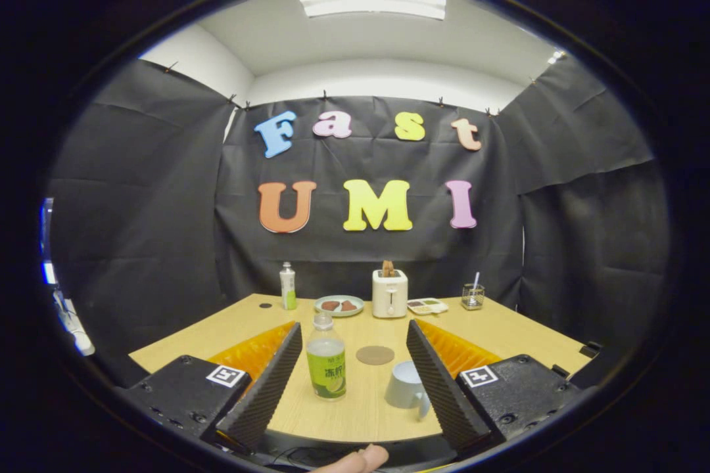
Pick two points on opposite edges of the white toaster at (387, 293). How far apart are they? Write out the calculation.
True span: about 12.1 cm
Edges: (372, 293), (407, 293)
Span in pixels = 407 - 372 = 35 px
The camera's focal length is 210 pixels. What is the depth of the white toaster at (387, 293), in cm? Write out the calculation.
Distance = focal length * true span / span in pixels = 210 * 12.1 / 35 = 72.6 cm
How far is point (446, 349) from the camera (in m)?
0.10
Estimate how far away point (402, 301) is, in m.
0.70
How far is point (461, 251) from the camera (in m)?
1.01
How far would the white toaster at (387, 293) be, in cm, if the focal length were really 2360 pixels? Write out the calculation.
Distance = focal length * true span / span in pixels = 2360 * 12.1 / 35 = 815.9 cm
